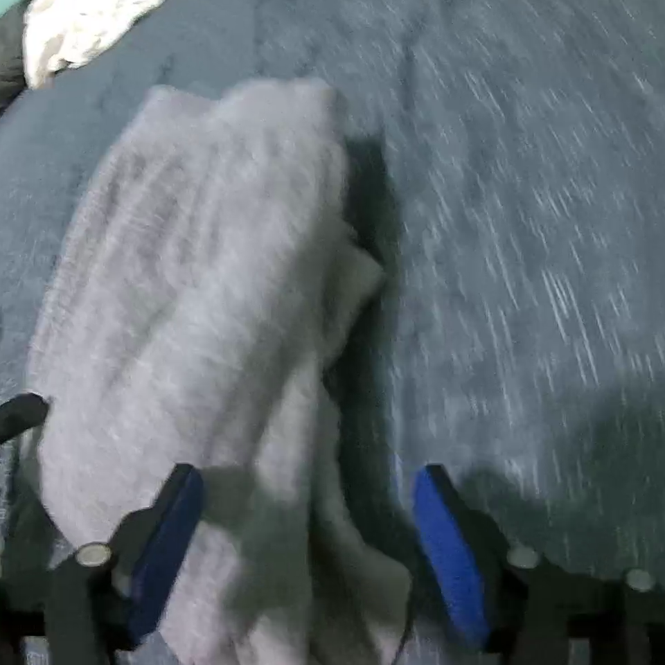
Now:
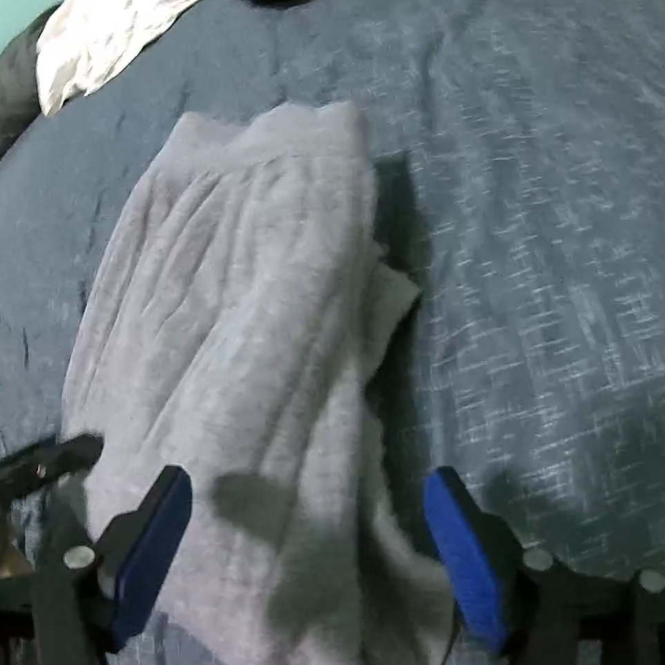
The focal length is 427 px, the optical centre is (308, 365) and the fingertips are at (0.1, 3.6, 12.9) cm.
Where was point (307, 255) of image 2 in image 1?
[272, 234]
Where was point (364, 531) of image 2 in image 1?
[315, 520]
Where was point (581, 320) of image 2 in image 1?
[555, 310]
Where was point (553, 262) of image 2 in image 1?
[528, 249]
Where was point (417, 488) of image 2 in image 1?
[374, 477]
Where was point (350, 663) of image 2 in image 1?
[298, 656]
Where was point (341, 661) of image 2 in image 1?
[289, 654]
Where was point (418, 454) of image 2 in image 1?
[376, 442]
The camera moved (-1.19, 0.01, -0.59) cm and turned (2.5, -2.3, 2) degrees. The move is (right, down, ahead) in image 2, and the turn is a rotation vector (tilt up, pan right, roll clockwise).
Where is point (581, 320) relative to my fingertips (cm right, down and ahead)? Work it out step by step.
Match in image 1: (555, 310)
Lens distortion: too large to triangulate
Estimated depth ≈ 16.9 cm
Right of the camera ≈ 12.8 cm
Down from the camera ≈ -2.1 cm
From the fingertips = (right, down, depth) − fingertips = (12.8, -2.1, 16.9) − (0.1, 3.6, 12.9) = (12.7, -5.7, 4.0) cm
Is that point where the fingertips would close? no
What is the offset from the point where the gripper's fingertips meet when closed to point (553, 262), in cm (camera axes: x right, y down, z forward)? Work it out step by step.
Match in image 1: (528, 249)
Lens distortion: too large to triangulate
Estimated depth ≈ 18.4 cm
Right of the camera ≈ 12.3 cm
Down from the camera ≈ -5.1 cm
From the fingertips = (right, down, depth) − fingertips = (12.3, -5.1, 18.4) − (0.1, 3.6, 12.9) = (12.2, -8.7, 5.5) cm
Is that point where the fingertips would close? no
